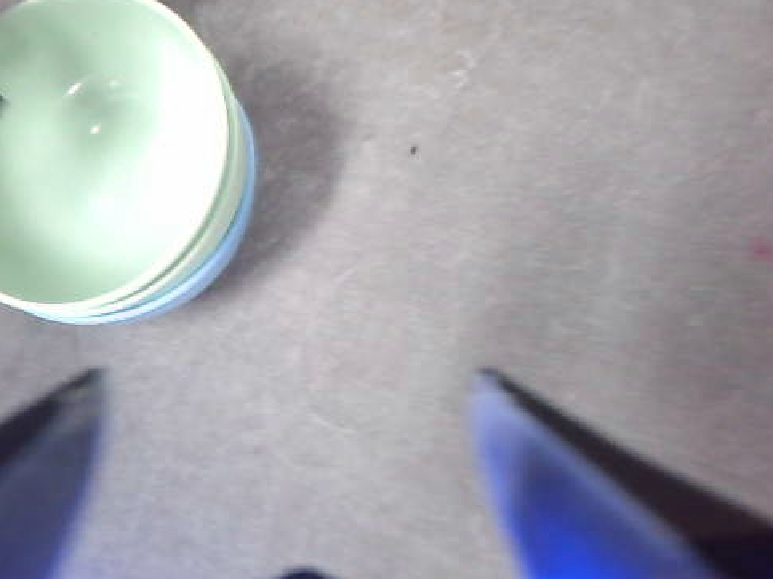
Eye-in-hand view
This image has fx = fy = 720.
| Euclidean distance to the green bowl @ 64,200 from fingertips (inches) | 9.9 |
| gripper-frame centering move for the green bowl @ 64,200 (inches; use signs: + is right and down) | [-4.4, 1.4] |
